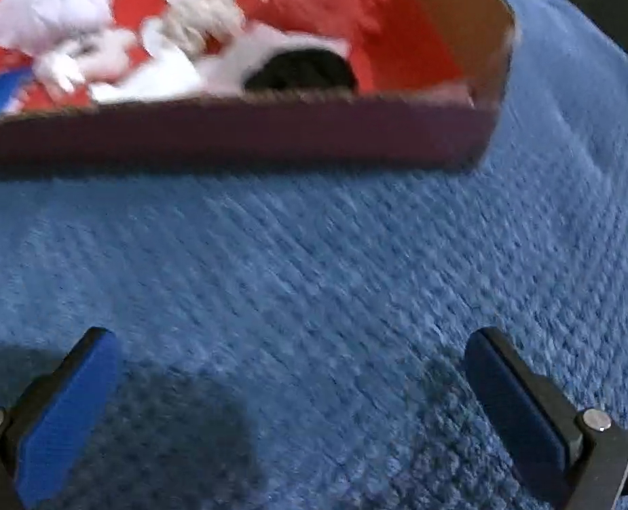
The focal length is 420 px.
Prompt: Which is further into the scene, the cardboard box at (169, 139) or the beige knotted cloth at (202, 12)?
Response: The beige knotted cloth is further away.

Prompt: Of the spot at pixel (344, 83) and the spot at pixel (374, 412), which lies nearer to the camera?
Response: The nearer one is the spot at pixel (374, 412).

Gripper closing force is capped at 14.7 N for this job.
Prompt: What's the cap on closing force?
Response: The closing force is capped at 14.7 N.

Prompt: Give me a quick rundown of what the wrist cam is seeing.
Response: A textured blue blanket fills most of the view, with two blue-padded gripper fingers at the lower corners. At the top, a shallow open box with a red interior holds a mix of soft-looking white, pink, beige and black items.

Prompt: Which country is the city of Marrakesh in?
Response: Marrakesh is in Morocco.

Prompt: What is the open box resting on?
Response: a blue blanket

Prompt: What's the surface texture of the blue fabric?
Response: bumpy, woven-looking

Prompt: please estimate depth for the blue blanket at (358, 251)
(in cm) No need to be exact.
Response: I'd say 14 cm.

Prompt: Estimate the camera's range to the spot at pixel (212, 11). (in cm) No need to be exact.
Response: 17 cm, roughly.

